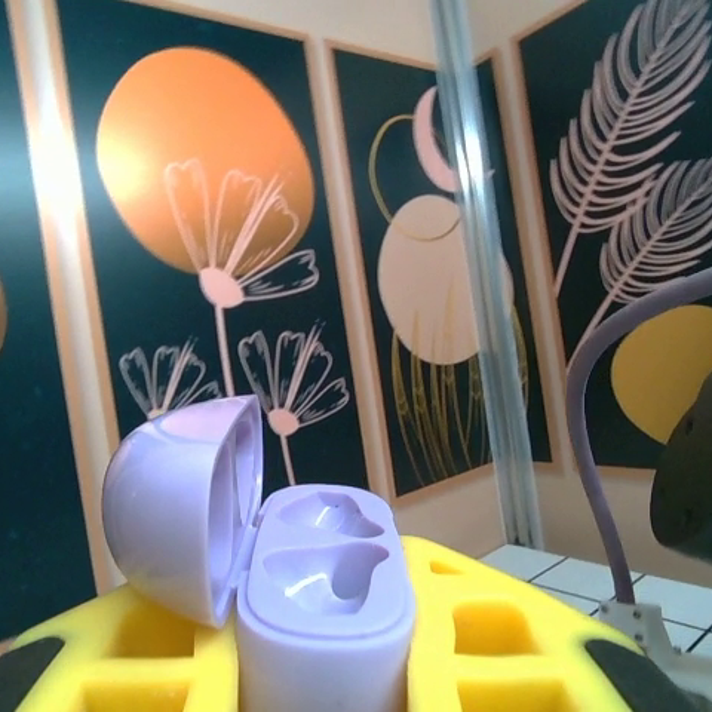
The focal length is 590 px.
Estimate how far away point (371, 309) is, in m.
0.787
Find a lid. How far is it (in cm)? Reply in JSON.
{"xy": [184, 475], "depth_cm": 6.4}
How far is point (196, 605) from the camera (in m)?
0.062
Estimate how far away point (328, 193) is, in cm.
75.9
